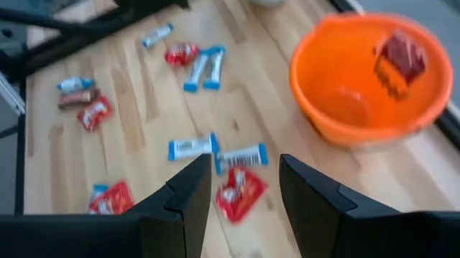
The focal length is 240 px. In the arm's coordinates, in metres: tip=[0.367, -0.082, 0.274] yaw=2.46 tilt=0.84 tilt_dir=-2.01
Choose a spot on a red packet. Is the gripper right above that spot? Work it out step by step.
Red packet: pixel (238, 194)
Where the gripper would land: (282, 216)
Error right in the image ≈ -0.061 m
Error up in the image ≈ 0.031 m
Image right, in the arm's axes = (cos(yaw), sin(yaw)) = (cos(2.46), sin(2.46)) = (-0.777, 0.630)
Image up, in the arm's axes = (-sin(yaw), cos(yaw)) = (-0.630, -0.777)
Move = error right * image right + error up * image up = -0.061 * (-0.777, 0.630) + 0.031 * (-0.630, -0.777) = (0.028, -0.063) m
Goal = tip + move = (0.367, -0.082) + (0.028, -0.063) = (0.395, -0.145) m
Length of the move = sqrt(0.028^2 + (-0.063)^2) = 0.069 m
Lined up (within 0.02 m)? 0.069 >= 0.02, so no
